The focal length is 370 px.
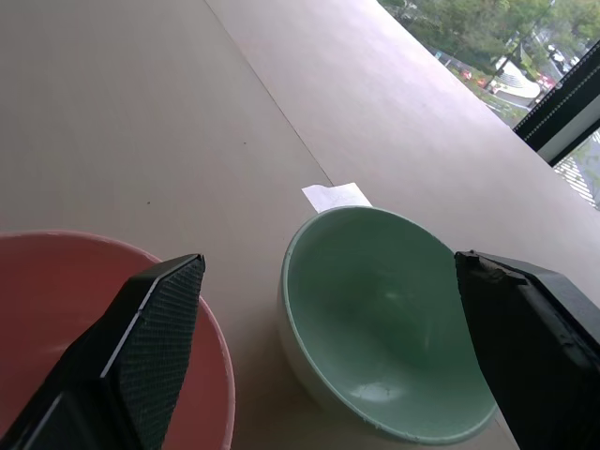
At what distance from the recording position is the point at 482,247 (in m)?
0.36

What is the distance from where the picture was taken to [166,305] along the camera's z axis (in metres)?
0.08

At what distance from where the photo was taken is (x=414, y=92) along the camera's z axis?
52.6 cm

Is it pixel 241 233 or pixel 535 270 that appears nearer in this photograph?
pixel 535 270

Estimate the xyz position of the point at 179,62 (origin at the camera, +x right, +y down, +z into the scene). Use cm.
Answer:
(-11.0, -15.6, 35.2)

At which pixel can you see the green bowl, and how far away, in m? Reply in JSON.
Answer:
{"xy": [383, 319], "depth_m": 0.241}

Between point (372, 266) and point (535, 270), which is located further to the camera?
point (372, 266)

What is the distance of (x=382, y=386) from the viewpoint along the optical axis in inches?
8.32

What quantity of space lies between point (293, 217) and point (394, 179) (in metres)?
0.14

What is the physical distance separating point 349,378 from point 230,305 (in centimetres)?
8.1

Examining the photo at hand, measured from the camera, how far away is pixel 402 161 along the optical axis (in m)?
0.40

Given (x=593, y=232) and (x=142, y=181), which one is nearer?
(x=142, y=181)

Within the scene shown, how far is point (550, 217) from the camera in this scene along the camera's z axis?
45.3 centimetres

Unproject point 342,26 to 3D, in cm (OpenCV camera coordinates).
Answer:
(7.4, -30.6, 56.6)

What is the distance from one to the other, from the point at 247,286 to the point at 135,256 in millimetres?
87

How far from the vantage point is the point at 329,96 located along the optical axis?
0.42 metres

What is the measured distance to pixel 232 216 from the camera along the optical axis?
0.26 meters

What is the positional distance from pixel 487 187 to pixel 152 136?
372 mm
